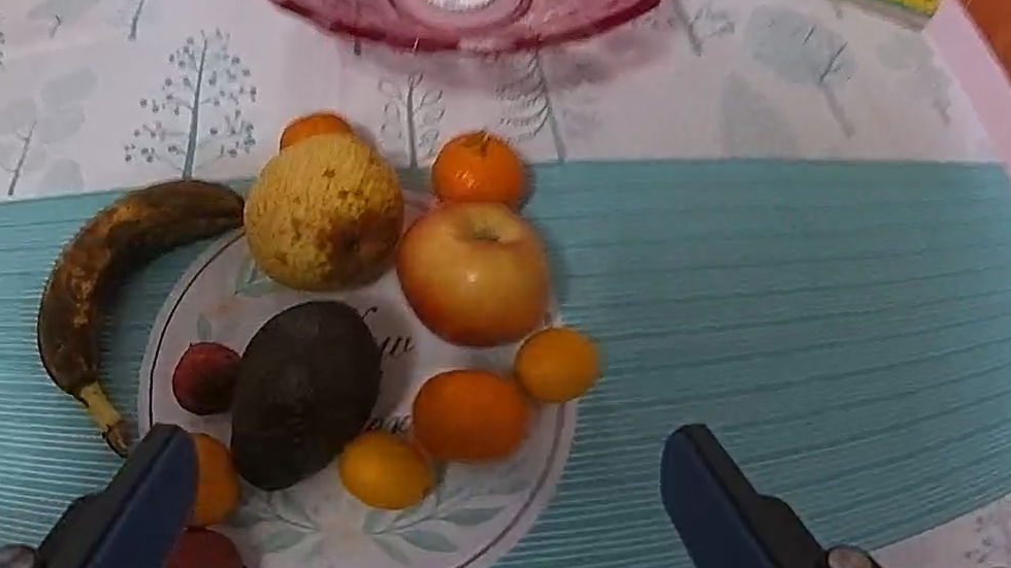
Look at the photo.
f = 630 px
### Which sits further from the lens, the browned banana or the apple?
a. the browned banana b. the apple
a

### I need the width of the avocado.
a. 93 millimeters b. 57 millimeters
b

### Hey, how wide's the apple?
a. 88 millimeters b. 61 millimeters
b

